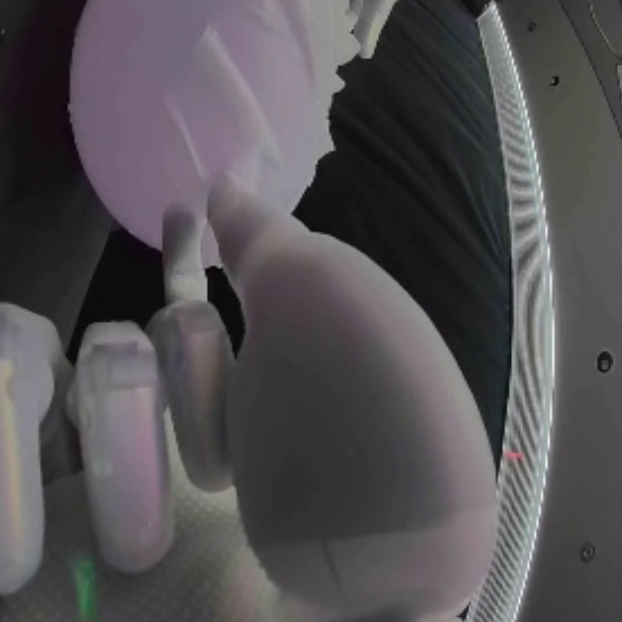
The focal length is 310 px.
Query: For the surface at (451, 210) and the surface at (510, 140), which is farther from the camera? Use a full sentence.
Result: Between the surface at (451, 210) and the surface at (510, 140), the greater distance from the camera belongs to the surface at (510, 140).
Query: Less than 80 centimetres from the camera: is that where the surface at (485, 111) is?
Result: no
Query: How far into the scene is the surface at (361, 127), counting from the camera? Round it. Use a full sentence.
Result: The distance between the lens and the surface at (361, 127) is 90 centimetres.
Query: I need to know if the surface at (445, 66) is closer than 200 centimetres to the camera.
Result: yes
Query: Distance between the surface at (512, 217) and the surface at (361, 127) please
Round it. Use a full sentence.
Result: In the real scene, the surface at (512, 217) and the surface at (361, 127) are separated by 96 centimetres, point to point.
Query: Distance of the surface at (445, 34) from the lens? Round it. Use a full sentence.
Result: Relative to the camera, the surface at (445, 34) sits at a depth of 127 centimetres.
